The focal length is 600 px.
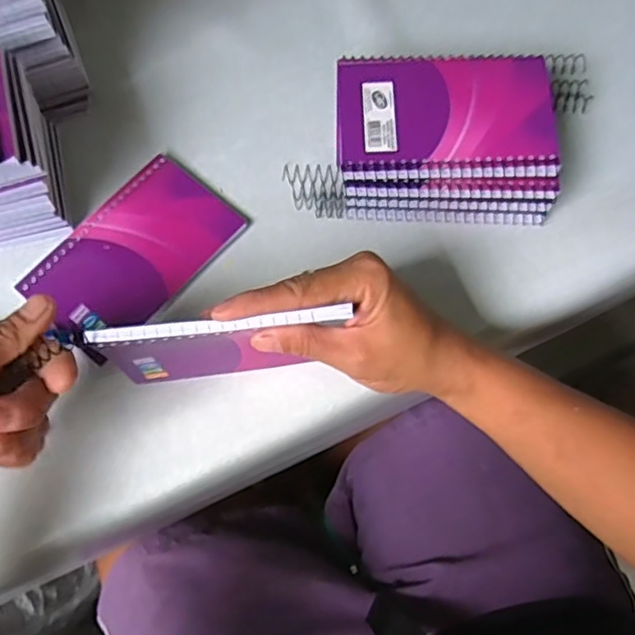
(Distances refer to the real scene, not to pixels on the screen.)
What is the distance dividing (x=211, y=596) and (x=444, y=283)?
0.298 m

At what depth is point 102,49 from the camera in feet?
1.495

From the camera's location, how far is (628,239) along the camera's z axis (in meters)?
0.394

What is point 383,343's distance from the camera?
30.1 centimetres

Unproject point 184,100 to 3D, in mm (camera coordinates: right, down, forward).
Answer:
(-94, -152, 441)

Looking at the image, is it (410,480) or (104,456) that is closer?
(104,456)

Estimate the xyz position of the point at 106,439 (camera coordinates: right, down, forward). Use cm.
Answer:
(-12.5, 7.3, 35.2)

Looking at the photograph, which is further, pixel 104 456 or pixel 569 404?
pixel 104 456

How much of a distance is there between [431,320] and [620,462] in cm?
12.1

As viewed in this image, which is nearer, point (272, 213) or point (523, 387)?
point (523, 387)

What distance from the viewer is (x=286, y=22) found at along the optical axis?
45.9 centimetres

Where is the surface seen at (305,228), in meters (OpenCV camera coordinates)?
(-0.007, -0.056, 0.395)

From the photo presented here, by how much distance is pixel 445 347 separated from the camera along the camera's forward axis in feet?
1.032

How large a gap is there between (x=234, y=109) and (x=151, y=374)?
0.660 feet

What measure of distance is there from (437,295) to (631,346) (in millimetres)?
982

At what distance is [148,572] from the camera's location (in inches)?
18.84

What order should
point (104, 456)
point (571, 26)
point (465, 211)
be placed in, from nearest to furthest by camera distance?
point (104, 456) → point (465, 211) → point (571, 26)

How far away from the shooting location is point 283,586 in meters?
0.446

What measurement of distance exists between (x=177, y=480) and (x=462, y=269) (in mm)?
218

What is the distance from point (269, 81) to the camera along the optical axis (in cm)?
44.1

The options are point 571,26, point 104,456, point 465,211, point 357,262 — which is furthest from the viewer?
point 571,26

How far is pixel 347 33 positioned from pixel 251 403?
0.282 meters

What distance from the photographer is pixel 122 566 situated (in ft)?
1.606
